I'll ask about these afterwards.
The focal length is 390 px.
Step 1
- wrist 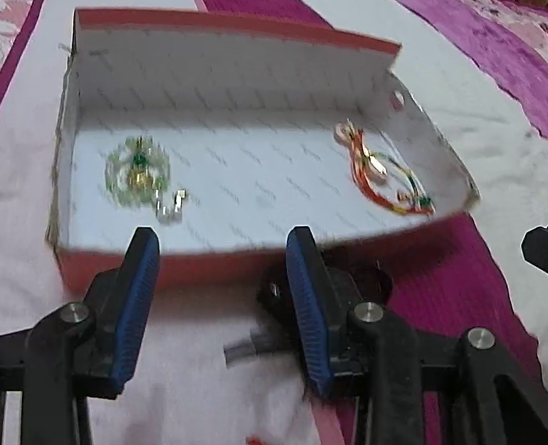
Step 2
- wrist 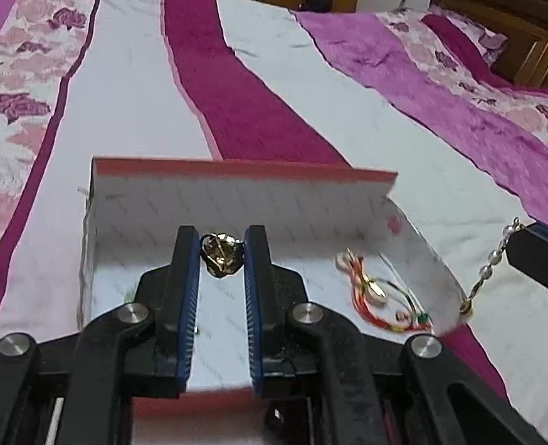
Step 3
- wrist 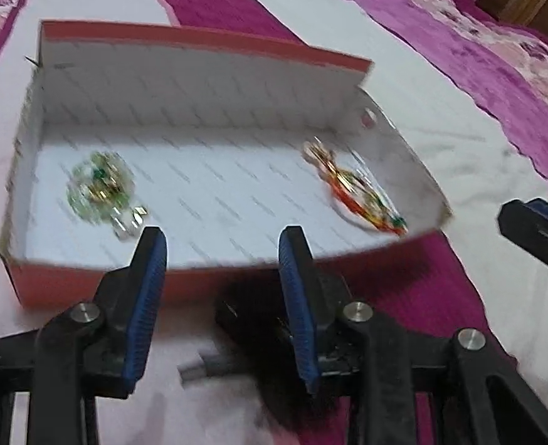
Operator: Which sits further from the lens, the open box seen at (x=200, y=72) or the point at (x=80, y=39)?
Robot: The open box seen at (x=200, y=72).
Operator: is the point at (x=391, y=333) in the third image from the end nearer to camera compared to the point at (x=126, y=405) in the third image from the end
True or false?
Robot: True.
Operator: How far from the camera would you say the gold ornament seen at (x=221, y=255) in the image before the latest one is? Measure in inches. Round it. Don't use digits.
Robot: Five inches.
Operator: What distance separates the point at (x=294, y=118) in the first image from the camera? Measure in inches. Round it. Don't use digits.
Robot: Thirteen inches.
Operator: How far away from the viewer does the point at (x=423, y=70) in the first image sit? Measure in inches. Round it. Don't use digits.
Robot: Eighteen inches.
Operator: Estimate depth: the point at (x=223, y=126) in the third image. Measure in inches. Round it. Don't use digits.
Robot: Thirteen inches.
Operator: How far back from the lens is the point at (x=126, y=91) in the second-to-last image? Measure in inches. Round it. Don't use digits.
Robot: Twenty-three inches.
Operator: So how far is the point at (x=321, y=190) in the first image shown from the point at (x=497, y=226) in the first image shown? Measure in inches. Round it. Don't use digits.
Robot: Seven inches.
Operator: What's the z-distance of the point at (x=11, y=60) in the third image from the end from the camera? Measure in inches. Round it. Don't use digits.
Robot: Ten inches.
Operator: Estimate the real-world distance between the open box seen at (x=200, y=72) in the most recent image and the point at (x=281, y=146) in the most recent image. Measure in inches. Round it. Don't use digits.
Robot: Four inches.
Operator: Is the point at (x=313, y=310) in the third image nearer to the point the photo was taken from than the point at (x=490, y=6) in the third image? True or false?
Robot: True.
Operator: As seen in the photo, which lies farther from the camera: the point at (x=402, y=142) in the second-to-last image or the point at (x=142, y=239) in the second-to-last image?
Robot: The point at (x=402, y=142) in the second-to-last image.
